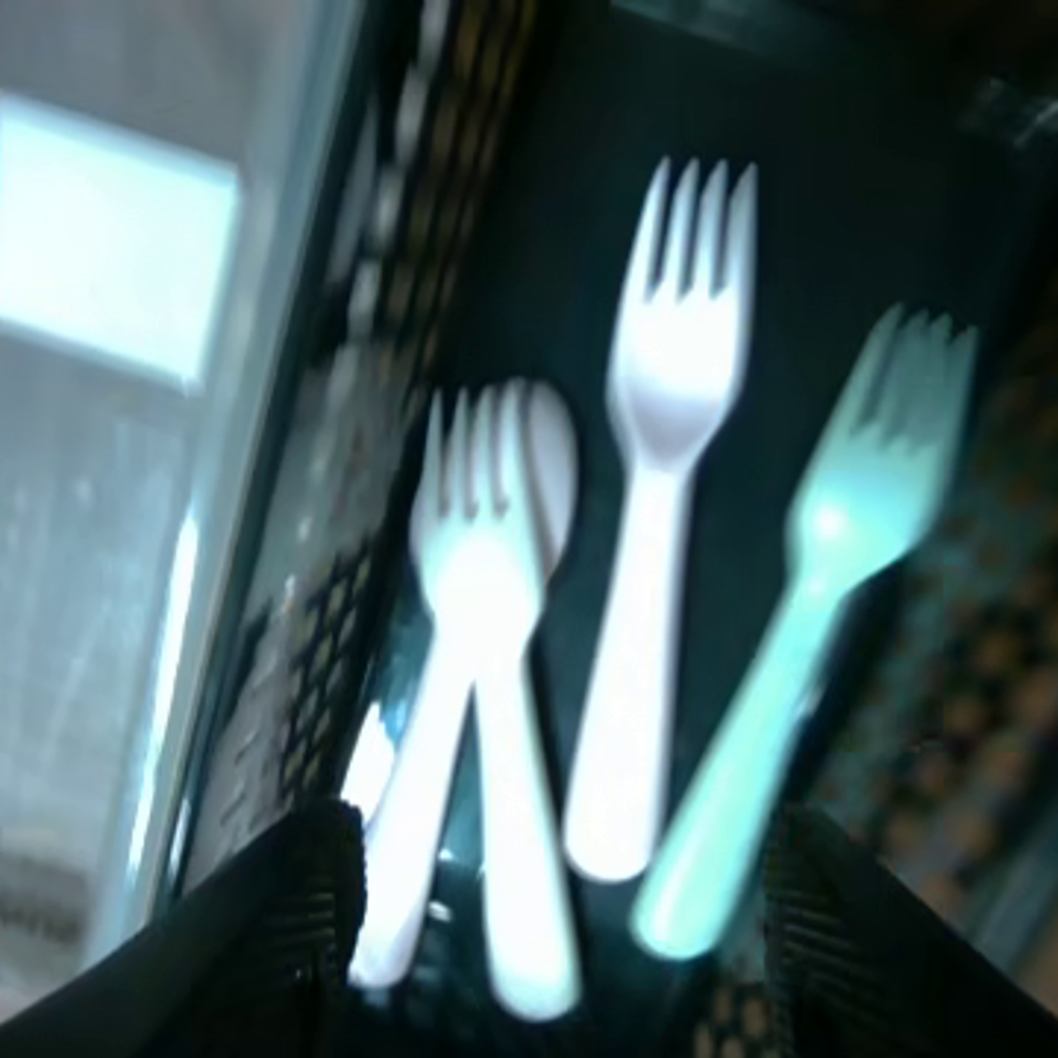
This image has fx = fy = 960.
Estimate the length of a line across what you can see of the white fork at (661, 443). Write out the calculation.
Physical size ≈ 15.8 cm
Edges: (585, 871), (711, 171)
Size in pixels = √((711 - 585)² + (871 - 171)²) = 711 px
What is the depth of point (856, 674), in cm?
20.4
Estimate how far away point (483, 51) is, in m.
0.151
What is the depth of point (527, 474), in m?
0.192
